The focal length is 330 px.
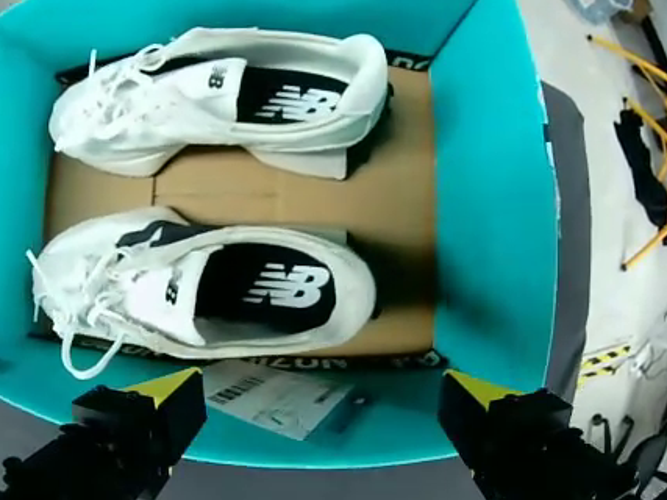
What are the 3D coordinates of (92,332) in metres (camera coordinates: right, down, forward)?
(-0.165, 0.055, 0.178)

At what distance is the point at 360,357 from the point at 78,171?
32.5 centimetres

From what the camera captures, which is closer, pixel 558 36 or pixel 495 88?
pixel 495 88

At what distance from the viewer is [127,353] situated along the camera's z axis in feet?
0.741

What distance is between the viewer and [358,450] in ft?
0.436

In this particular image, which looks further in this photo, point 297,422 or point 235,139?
point 235,139

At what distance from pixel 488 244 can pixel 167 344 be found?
0.664ft

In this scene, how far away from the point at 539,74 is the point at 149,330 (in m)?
1.651

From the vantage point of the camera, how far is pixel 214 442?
0.424 ft

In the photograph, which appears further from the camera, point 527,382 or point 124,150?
point 124,150

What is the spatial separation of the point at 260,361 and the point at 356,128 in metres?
0.185

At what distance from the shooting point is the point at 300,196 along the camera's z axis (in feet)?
0.899

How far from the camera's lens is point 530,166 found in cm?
15.2

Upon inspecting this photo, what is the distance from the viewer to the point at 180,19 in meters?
0.195

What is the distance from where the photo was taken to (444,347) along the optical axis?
0.835 feet

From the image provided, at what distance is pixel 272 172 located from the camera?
27.2cm

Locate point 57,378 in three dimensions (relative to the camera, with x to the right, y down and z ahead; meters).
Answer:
(-0.190, 0.088, 0.155)

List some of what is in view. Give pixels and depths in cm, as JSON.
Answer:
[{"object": "teal cardboard shoebox", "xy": [494, 203], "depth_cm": 19.0}]
